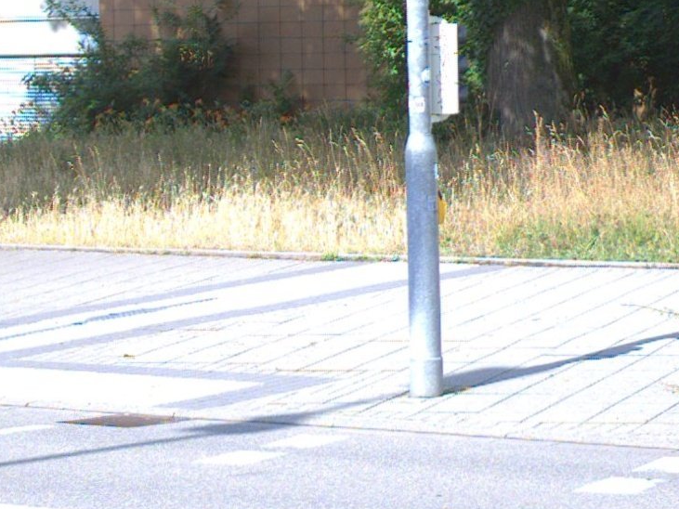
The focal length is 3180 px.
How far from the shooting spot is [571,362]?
1708cm

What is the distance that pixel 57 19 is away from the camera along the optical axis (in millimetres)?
42642

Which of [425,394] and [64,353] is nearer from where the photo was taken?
[425,394]

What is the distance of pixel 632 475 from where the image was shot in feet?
42.9

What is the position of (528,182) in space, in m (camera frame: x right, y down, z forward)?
(1.59, -0.61, 26.92)

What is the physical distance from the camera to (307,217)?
82.3 ft

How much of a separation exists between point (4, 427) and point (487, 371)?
2.80 metres

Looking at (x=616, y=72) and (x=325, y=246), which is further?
(x=616, y=72)

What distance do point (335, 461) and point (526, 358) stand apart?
12.2ft

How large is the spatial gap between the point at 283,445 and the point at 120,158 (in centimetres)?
1828

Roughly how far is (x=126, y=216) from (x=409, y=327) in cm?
753

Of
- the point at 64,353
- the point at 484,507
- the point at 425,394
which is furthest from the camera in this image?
the point at 64,353

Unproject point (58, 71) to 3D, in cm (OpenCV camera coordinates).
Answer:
(-375, -244, 4256)

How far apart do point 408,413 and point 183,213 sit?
10240 millimetres

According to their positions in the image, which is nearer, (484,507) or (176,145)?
(484,507)

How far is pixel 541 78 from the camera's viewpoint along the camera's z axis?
29.8 meters

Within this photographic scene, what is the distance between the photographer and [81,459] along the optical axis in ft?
45.8

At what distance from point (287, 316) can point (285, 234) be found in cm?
492

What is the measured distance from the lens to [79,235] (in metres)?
25.9

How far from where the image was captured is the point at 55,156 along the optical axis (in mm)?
33138

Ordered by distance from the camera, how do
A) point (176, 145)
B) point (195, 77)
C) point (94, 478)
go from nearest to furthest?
point (94, 478)
point (176, 145)
point (195, 77)

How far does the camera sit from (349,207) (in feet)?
83.7

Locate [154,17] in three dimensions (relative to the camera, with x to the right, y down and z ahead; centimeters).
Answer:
(-243, -310, 4178)
